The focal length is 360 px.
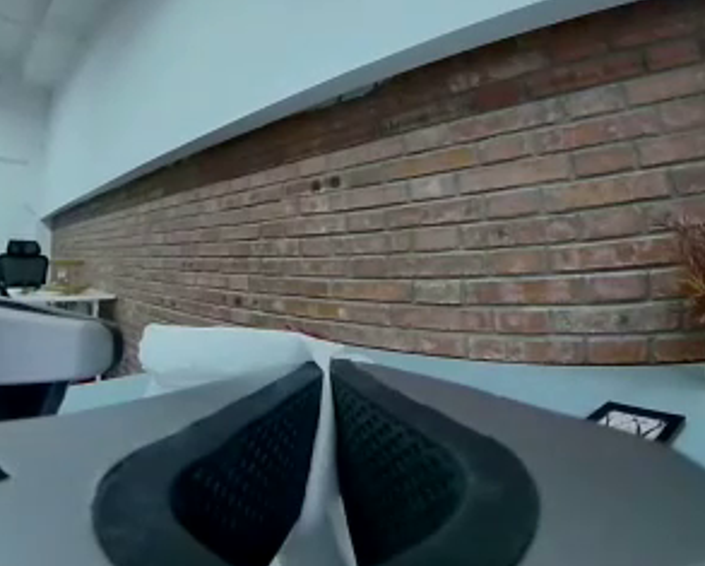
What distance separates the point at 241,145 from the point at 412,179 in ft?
2.335

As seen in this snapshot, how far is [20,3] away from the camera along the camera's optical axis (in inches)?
73.34

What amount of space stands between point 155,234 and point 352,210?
1231mm

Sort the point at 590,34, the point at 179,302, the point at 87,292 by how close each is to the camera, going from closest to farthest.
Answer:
the point at 590,34, the point at 179,302, the point at 87,292

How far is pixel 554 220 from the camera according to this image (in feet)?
2.185

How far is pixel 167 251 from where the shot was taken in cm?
159.7

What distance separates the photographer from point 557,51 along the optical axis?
59.6 centimetres

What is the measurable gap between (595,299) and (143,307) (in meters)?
1.932

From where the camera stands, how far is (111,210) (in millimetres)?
2097

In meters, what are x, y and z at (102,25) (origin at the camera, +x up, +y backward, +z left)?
(2.043, -2.121, 2.132)

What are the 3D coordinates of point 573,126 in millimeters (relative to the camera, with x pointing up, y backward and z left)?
(284, -612, -444)

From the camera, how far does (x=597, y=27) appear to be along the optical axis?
1.762 ft

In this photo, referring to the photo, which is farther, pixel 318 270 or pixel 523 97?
pixel 318 270

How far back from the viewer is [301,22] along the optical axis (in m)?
0.827

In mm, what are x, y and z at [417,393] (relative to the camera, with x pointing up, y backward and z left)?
(-30, -100, -17)

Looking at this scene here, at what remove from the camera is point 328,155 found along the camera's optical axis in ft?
3.219

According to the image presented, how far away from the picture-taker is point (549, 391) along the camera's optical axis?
585 millimetres

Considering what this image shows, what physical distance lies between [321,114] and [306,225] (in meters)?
0.334

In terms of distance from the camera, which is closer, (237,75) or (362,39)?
(362,39)

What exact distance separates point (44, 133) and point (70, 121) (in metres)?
1.555

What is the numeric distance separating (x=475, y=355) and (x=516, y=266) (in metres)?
0.212

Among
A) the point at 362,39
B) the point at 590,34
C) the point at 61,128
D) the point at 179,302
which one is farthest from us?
the point at 61,128
